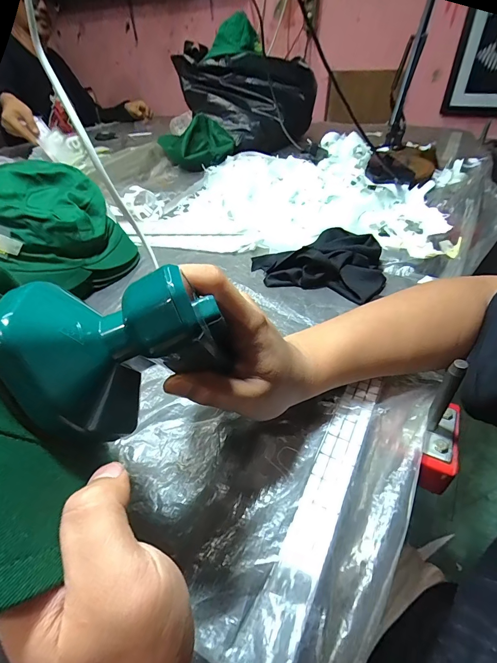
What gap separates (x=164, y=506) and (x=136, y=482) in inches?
1.27

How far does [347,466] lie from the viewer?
0.872 ft

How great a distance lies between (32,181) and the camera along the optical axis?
0.424 m

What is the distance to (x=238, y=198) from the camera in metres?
0.598

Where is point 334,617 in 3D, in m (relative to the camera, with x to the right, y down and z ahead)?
(0.052, 0.171, 0.202)

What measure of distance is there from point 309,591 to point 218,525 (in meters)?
0.069

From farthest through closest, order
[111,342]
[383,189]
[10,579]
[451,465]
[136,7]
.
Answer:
[136,7] → [383,189] → [451,465] → [111,342] → [10,579]

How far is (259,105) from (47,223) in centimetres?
76.6

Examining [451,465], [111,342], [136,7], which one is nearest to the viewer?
[111,342]

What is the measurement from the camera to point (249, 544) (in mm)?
224

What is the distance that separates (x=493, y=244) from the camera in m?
0.549

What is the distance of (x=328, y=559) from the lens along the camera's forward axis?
0.216 metres

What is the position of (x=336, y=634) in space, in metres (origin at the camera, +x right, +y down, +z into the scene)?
(0.052, 0.180, 0.199)

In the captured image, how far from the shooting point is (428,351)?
30.7cm

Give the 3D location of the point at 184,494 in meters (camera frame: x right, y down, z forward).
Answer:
(-0.048, 0.122, 0.252)

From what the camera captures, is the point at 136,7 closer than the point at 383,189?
No

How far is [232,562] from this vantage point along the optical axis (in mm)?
218

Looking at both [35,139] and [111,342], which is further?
[35,139]

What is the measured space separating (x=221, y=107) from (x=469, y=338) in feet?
2.986

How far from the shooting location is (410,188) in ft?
1.975

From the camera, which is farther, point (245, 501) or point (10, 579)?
point (245, 501)

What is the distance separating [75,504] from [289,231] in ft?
1.673

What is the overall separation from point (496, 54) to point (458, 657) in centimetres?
166.2
